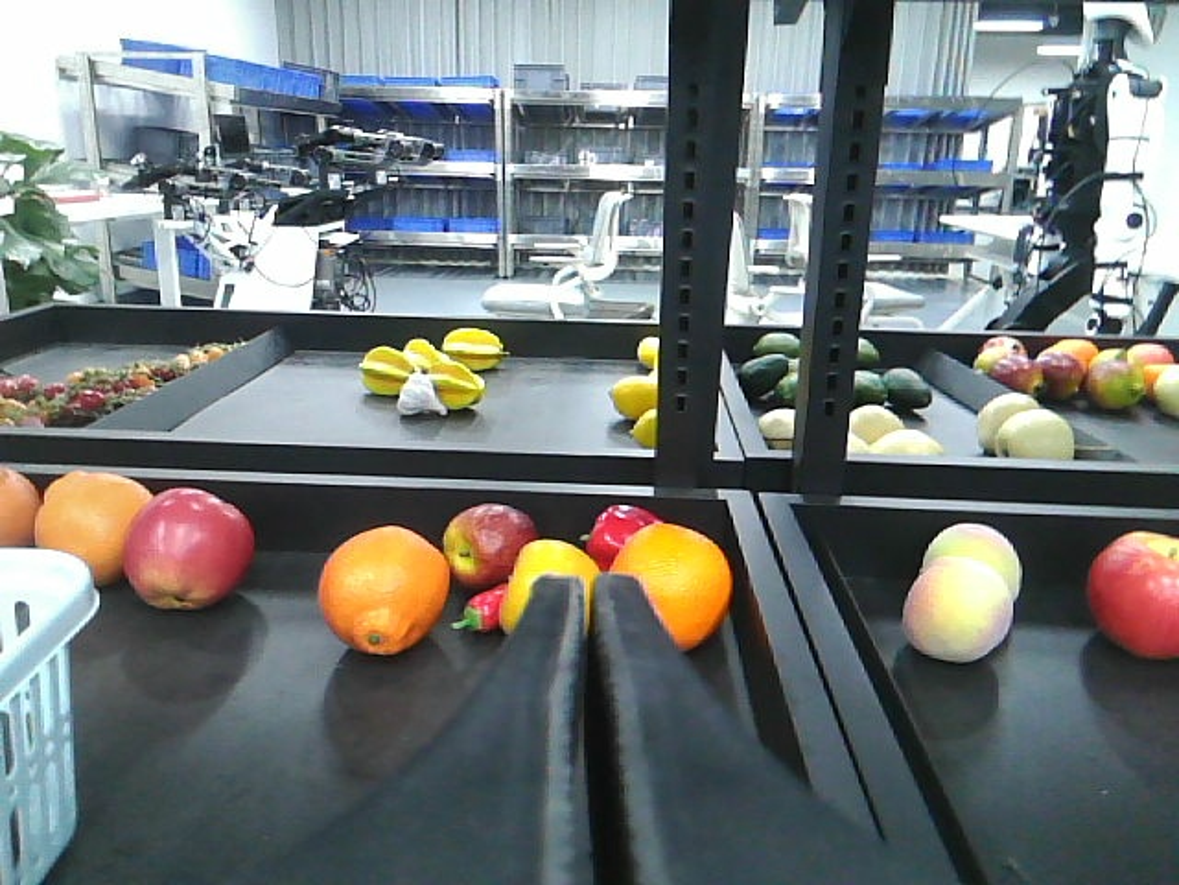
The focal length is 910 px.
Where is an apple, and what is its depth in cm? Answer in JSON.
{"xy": [190, 542], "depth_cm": 70.2}
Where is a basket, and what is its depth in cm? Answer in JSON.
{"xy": [46, 590], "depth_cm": 47.1}
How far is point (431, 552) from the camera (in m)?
0.69
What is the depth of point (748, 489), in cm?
91.7
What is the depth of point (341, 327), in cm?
160.4
